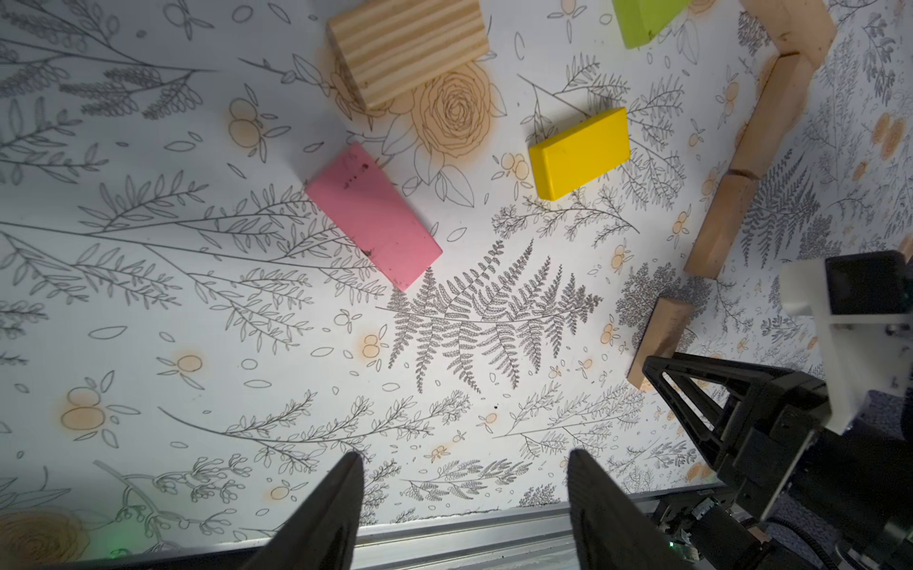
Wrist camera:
Is the yellow block at pixel 580,153 beyond where the jaws end up after a 23 centimetres advance along their pointing direction?
Answer: Nope
Is the pink block at pixel 373,217 beyond where the jaws end up after a 20 centimetres advance along their pointing direction?
Answer: Nope
Where do I need to move, side to side and up and down, to be pointing at the yellow block at pixel 580,153 (cm)? Number only. Use signs: + is right and up.
Answer: (6.5, 6.8)
how much do we shift the wrist sideways to center the fingers on the pink block at pixel 373,217
[cm] Number only. Use signs: + is right.
Answer: -3.8
The pink block at pixel 373,217: how far above or below the gripper axis, as the wrist camera sees it (cm)? Number only. Use signs: + is up.
Answer: 4.9
